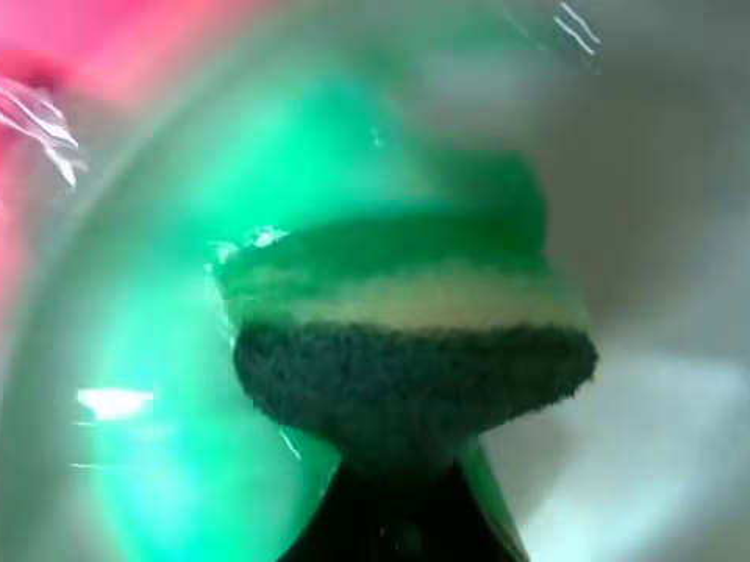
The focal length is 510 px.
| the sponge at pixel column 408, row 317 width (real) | 5.6cm |
